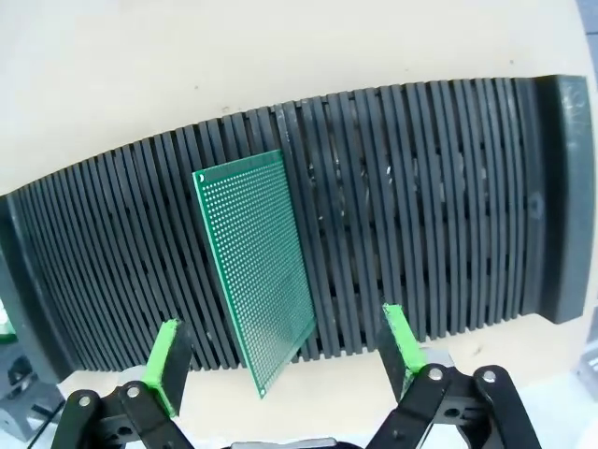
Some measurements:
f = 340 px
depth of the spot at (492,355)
Maybe 10.0 in.
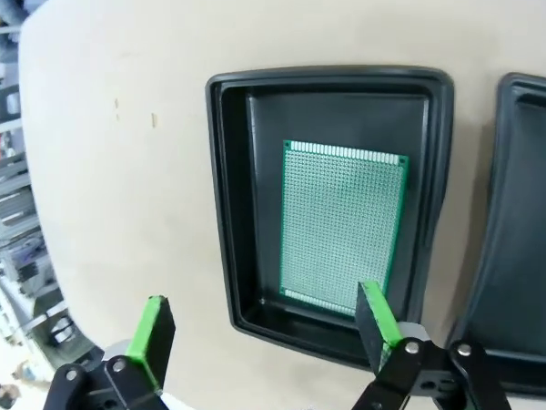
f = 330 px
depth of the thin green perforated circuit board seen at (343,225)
Maybe 8.1 in.
